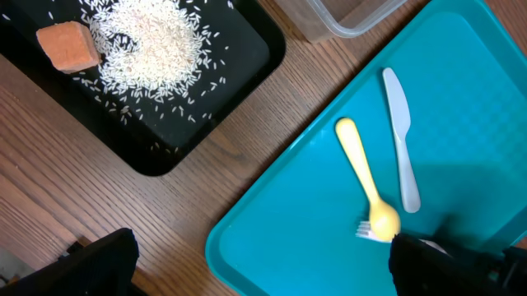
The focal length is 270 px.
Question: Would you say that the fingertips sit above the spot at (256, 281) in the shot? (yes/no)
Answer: Yes.

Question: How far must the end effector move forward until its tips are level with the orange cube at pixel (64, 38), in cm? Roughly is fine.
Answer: Estimated 18 cm.

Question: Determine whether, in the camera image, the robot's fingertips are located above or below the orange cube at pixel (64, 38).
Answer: The robot's fingertips appear below the orange cube at pixel (64, 38) in the camera image.

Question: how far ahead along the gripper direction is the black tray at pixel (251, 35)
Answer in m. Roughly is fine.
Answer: Something like 0.22 m.

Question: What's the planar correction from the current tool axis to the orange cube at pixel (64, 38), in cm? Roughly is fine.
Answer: Shift 18 cm left and 6 cm up.

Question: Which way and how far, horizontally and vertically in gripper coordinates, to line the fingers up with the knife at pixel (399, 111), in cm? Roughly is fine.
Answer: The gripper should go 15 cm right and 2 cm down.

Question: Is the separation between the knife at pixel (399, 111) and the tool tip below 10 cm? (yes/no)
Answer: No

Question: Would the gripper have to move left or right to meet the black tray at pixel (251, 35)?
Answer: Pretty sure it's left.

